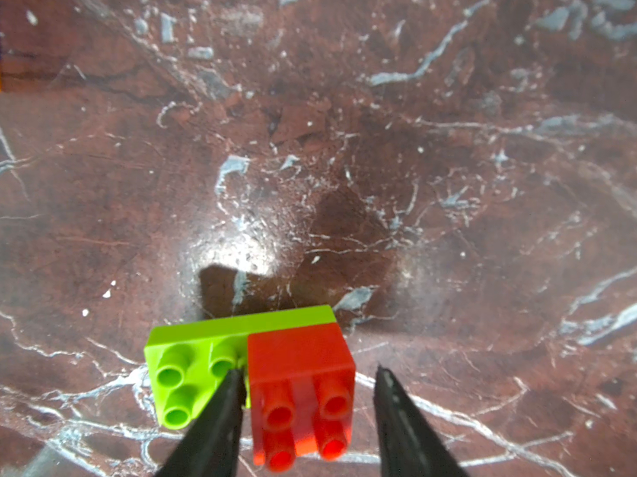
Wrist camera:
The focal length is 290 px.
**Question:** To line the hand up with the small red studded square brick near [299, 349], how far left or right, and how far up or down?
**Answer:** Slide 0.003 m to the left and 0.012 m up.

